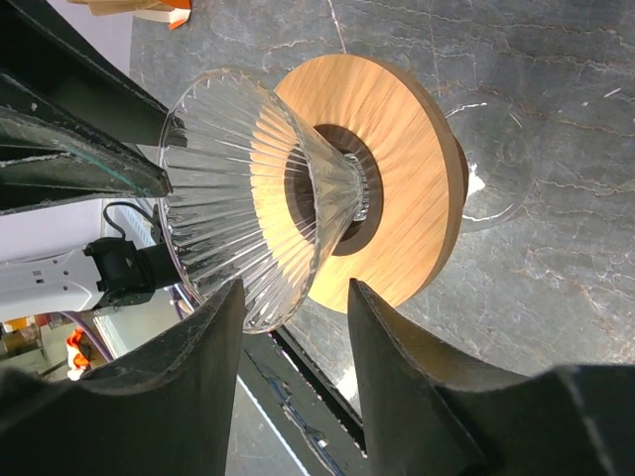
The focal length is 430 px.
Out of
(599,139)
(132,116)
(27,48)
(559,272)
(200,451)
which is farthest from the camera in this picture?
(559,272)

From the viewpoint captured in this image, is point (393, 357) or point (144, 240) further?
point (144, 240)

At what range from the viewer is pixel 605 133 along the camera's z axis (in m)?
0.242

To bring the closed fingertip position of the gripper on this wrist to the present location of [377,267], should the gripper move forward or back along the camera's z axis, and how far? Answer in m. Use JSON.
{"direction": "forward", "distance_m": 0.040}

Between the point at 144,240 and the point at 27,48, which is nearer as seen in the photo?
the point at 27,48

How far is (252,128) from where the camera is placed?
184 millimetres

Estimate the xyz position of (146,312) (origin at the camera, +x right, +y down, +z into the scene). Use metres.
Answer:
(-0.329, 0.144, 0.806)

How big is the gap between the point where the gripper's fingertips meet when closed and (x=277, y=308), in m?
0.026

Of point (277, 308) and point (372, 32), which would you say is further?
point (372, 32)

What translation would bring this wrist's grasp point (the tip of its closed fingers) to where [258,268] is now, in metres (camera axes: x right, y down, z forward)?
(-0.019, -0.004, 0.045)

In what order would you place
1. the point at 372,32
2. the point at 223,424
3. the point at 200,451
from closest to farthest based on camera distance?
1. the point at 200,451
2. the point at 223,424
3. the point at 372,32

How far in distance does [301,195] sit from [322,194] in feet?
0.263

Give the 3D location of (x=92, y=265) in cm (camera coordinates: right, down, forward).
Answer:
(-27.3, 3.3, 50.7)

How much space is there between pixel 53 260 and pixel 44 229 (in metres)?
0.392

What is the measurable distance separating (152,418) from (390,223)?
0.452 ft

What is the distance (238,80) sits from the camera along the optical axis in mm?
167

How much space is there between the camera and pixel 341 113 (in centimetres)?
18.4

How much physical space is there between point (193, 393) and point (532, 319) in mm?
279

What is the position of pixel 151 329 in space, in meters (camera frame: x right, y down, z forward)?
(-0.320, 0.177, 0.809)

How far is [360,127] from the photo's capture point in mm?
179

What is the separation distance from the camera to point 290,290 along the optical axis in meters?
0.182

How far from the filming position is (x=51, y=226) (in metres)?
0.806

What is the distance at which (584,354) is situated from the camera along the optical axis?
276 millimetres

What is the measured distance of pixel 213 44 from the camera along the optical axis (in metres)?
0.475

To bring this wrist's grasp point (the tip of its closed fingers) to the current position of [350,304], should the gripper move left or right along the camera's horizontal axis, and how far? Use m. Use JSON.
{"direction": "right", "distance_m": 0.018}

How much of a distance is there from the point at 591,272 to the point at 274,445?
0.462 meters

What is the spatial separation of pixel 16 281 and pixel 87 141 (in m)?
0.383
